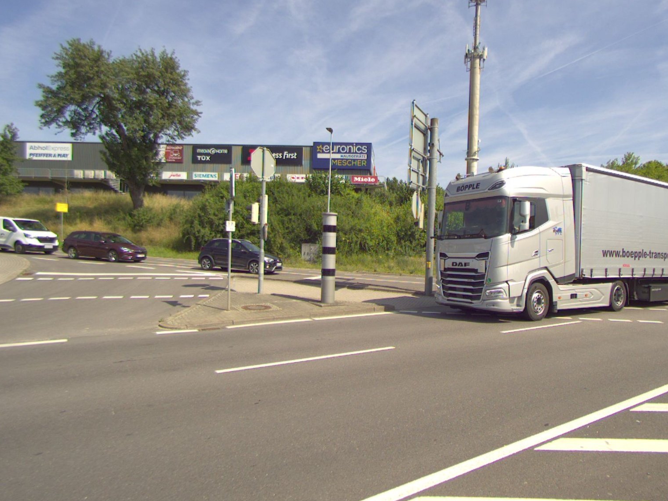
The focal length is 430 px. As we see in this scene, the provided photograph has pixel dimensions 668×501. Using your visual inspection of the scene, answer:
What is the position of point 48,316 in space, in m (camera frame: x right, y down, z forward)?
(-6.43, 1.44, 10.24)

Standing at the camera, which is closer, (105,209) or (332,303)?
(332,303)

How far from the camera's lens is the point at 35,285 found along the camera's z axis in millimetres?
14911

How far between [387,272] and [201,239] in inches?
528

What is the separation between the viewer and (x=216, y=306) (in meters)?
11.3

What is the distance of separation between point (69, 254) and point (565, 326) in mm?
23893

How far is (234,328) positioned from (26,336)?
3677 millimetres

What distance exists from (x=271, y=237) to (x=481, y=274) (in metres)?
20.1

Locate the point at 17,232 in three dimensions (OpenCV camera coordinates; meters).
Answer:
(-17.43, -0.93, 25.23)

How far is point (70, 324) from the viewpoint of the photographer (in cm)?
949

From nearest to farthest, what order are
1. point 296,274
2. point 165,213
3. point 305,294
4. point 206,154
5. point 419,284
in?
point 305,294 → point 419,284 → point 296,274 → point 165,213 → point 206,154

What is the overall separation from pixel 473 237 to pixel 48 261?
62.0ft

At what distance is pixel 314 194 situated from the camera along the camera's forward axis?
3211 centimetres

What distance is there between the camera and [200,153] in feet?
178

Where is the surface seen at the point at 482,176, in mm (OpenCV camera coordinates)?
(4007, -1900, 11470)

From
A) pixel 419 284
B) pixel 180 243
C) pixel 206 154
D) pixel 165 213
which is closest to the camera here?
pixel 419 284

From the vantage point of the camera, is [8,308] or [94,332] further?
[8,308]

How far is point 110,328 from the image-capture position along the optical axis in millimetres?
9116

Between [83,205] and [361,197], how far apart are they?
2630 cm

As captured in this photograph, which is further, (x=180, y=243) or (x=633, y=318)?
(x=180, y=243)

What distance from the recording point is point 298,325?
9.43 meters

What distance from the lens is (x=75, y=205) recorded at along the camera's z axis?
135ft

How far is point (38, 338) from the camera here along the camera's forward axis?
8.09 metres
